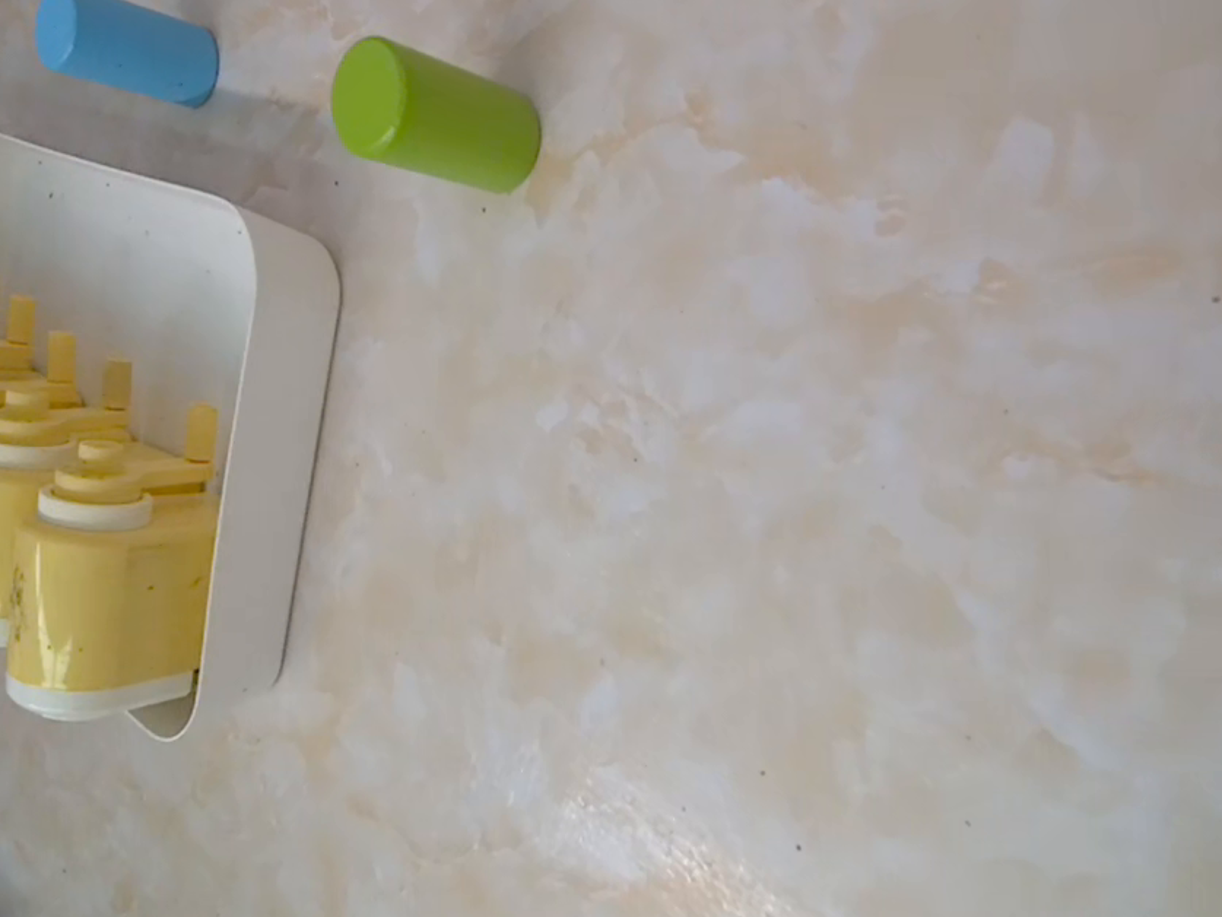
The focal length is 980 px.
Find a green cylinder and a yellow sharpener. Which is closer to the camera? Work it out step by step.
Green cylinder: pixel (419, 114), depth: about 25.7 cm
Yellow sharpener: pixel (108, 608), depth: about 33.3 cm
Compare the depths: 25.7 < 33.3
Answer: green cylinder
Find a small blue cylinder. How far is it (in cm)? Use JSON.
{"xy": [108, 41], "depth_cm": 35.3}
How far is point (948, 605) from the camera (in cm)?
23.3
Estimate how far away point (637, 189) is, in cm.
27.8
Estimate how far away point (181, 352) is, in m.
0.409
